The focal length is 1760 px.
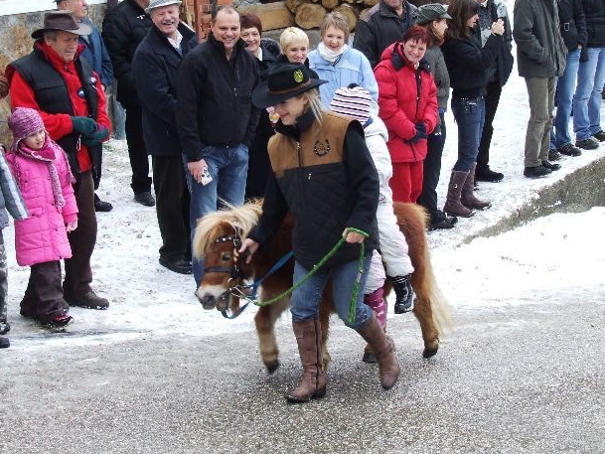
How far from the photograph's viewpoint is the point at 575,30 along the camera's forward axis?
21298 millimetres

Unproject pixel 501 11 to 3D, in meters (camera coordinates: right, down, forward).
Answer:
(2.09, -2.27, 18.54)

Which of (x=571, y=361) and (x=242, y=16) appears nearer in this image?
(x=571, y=361)

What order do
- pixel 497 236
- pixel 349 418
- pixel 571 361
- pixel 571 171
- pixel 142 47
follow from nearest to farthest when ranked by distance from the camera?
pixel 349 418 → pixel 571 361 → pixel 142 47 → pixel 497 236 → pixel 571 171

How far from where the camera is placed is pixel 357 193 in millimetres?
9580

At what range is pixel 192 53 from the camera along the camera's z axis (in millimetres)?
13636

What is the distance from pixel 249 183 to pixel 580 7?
7.04 m

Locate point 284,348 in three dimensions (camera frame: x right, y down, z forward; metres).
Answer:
(-0.12, 0.82, 11.94)

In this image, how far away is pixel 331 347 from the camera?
1197cm

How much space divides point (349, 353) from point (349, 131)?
8.18ft

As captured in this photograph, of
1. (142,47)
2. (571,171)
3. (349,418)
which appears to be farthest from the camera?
(571,171)

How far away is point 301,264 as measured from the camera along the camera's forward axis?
984 centimetres

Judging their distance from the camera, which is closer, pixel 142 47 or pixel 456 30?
pixel 142 47

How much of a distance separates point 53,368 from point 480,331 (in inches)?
129

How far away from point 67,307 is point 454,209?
6400 millimetres

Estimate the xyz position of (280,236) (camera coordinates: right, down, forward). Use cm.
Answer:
(-13, 6, 1048)

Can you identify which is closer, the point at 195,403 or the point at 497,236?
the point at 195,403

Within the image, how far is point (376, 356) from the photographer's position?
34.1 ft

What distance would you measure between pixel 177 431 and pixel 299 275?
119 centimetres

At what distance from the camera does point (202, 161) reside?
13.7m

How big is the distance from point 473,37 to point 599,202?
494 cm

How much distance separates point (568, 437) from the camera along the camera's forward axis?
930 cm

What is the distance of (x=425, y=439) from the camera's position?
9183mm
